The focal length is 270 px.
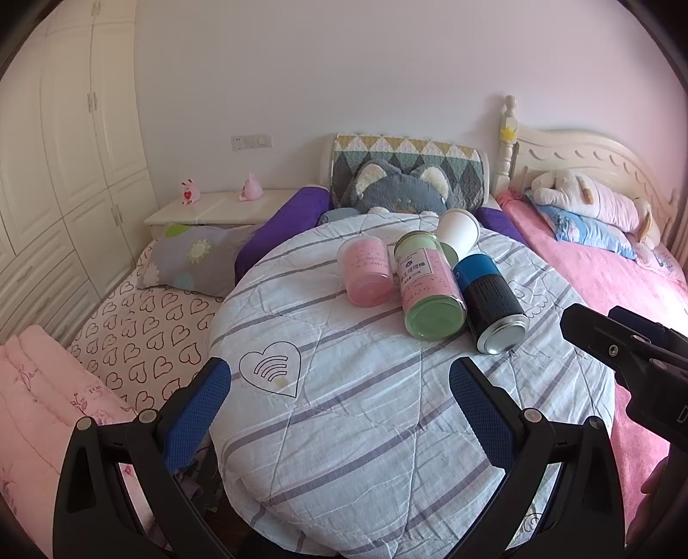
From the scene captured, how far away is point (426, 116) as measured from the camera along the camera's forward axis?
1012 mm

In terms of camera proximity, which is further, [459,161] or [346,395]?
[459,161]

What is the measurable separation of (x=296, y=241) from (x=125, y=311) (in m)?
1.030

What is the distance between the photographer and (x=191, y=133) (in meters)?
1.268

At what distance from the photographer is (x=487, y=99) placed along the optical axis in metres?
0.868

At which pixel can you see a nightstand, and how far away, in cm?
(215, 211), 124.4 cm

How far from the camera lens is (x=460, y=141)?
1.041 metres

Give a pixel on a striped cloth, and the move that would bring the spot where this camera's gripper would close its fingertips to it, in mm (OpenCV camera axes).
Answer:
(366,409), offset (25, 76, 83)

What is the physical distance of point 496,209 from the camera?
37.67 inches

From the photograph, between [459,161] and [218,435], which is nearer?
[218,435]

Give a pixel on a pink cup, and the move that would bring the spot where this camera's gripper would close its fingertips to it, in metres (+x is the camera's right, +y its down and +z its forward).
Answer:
(367, 272), offset (0.032, -0.046, 0.162)

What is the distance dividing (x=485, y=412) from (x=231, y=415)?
0.213 m

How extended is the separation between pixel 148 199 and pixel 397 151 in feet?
5.748

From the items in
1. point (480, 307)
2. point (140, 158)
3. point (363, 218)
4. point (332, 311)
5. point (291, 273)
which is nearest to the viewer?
point (480, 307)

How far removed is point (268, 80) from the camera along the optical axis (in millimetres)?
1032

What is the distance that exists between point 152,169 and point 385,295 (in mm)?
2010

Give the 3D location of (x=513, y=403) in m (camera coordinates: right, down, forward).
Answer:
(0.060, 0.041, 0.069)

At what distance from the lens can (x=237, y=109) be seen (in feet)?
3.786

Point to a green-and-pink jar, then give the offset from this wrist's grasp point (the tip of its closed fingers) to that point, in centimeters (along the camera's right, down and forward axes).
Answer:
[428,286], offset (9.0, -3.1, 12.3)

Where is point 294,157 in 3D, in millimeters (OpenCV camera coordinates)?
(-231, -661, 1280)

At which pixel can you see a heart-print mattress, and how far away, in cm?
(138, 318), 88.5 cm

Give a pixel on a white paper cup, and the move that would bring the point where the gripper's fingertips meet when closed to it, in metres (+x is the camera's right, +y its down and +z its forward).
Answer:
[458,230], offset (0.182, -0.113, 0.236)

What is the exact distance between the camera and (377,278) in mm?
293
